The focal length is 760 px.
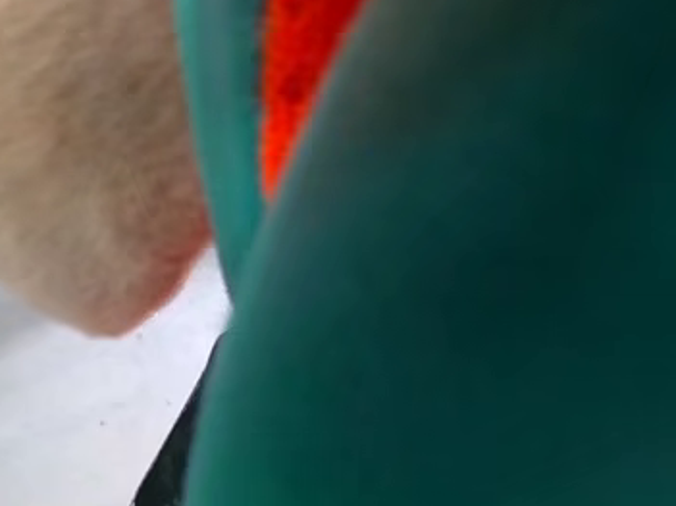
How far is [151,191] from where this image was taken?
0.080 meters

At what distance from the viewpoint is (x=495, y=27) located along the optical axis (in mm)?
63

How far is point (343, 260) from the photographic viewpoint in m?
0.067

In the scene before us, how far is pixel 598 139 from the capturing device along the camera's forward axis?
64mm

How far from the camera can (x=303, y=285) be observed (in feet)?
0.218

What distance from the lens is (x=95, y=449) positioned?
289mm

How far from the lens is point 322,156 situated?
0.199 ft

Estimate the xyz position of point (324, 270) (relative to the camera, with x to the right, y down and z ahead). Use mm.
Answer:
(-1, 2, 67)

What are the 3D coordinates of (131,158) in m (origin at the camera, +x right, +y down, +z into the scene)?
(-0.022, -0.010, 0.078)

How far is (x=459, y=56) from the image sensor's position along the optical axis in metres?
0.063

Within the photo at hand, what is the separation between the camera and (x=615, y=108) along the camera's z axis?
6.3cm

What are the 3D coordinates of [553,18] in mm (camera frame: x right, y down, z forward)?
(17, -18, 62)
